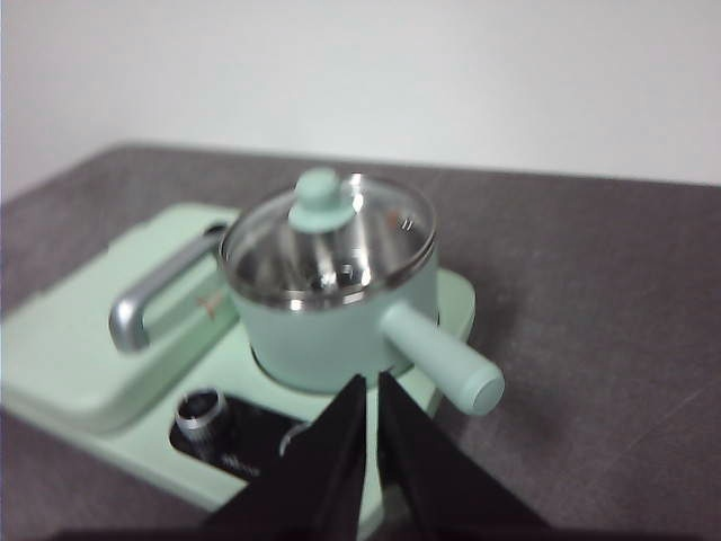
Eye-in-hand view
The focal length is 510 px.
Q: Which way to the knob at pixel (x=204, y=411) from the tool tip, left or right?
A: left
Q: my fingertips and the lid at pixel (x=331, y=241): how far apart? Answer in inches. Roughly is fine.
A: 9
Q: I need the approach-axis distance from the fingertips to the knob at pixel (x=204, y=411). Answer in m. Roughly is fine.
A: 0.18
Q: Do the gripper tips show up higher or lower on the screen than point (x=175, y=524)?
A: higher
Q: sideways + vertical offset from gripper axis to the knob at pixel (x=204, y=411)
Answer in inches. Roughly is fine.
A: left by 4 and down by 5
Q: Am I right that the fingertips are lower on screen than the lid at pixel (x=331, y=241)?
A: yes
